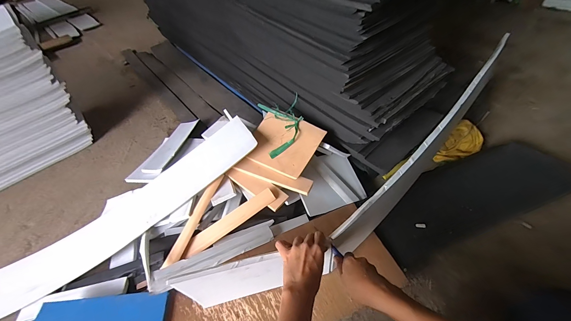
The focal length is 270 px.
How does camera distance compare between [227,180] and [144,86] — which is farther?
[144,86]

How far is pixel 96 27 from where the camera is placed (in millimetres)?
2032

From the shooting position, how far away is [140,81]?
1.41 m

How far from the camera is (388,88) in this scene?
2.084 feet

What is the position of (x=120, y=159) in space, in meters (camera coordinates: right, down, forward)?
(-0.637, -0.005, 1.032)

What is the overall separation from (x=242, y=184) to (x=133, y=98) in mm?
933

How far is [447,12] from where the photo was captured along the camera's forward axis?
1.58m

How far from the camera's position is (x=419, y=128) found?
84.7 centimetres

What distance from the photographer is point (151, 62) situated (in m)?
1.53

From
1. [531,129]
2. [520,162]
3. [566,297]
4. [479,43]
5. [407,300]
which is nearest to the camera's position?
[407,300]

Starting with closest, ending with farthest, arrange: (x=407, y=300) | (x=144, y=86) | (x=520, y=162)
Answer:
(x=407, y=300) → (x=520, y=162) → (x=144, y=86)

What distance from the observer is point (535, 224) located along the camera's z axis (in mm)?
695

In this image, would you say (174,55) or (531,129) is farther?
(174,55)

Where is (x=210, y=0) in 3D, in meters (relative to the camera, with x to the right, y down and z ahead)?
(-0.266, -0.568, 0.951)

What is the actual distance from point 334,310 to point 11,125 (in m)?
1.20

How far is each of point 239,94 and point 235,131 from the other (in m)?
0.48

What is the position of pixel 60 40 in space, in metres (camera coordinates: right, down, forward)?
(-1.573, -0.839, 1.873)

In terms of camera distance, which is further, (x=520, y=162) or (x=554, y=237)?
(x=520, y=162)

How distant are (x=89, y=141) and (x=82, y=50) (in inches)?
43.97

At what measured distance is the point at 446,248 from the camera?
2.218 feet

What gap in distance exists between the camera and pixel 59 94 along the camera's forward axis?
0.94 meters

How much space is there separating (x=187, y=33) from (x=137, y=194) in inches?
36.78

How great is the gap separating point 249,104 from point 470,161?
0.83 meters
